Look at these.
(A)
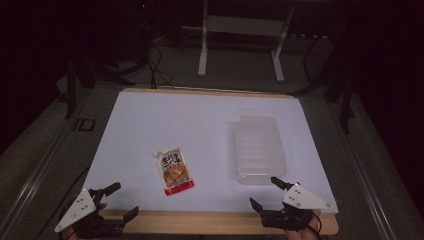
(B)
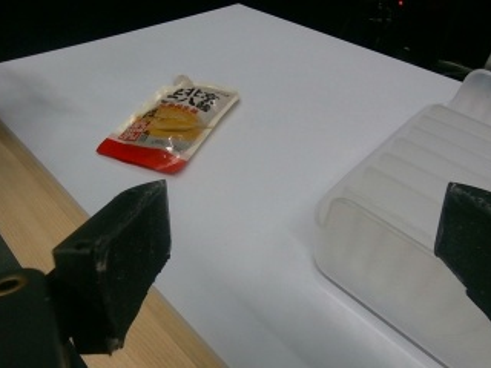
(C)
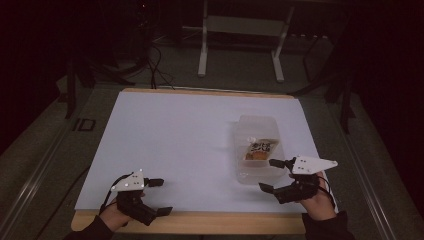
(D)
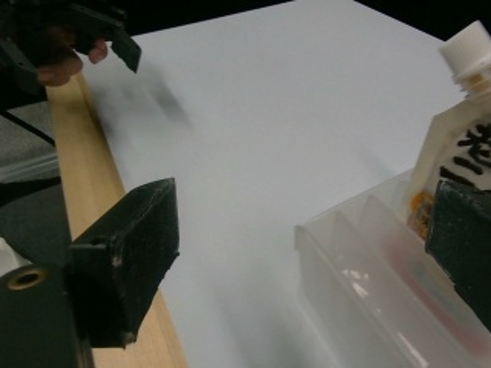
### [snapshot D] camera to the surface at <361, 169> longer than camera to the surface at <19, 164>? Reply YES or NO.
NO

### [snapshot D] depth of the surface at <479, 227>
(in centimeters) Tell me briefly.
The surface at <479, 227> sits about 7.2 centimeters away.

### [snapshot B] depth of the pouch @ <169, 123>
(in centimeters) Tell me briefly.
Close to 35.0 centimeters.

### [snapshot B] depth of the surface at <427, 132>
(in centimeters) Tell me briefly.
27.6 centimeters, roughly.

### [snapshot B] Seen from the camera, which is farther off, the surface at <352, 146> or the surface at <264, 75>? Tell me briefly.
My answer is the surface at <264, 75>.

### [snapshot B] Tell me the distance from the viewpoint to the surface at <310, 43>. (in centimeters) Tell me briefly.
That's 55.8 centimeters.

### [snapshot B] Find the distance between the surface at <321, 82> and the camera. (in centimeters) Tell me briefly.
The camera is 46.0 centimeters from the surface at <321, 82>.

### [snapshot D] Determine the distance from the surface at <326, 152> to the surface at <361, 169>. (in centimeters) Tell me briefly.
That's roughly 4.0 centimeters.

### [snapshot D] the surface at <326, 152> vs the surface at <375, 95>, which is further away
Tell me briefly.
The surface at <375, 95> is deeper.

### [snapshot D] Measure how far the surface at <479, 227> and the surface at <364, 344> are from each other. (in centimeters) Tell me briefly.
They're about 10.7 centimeters apart.

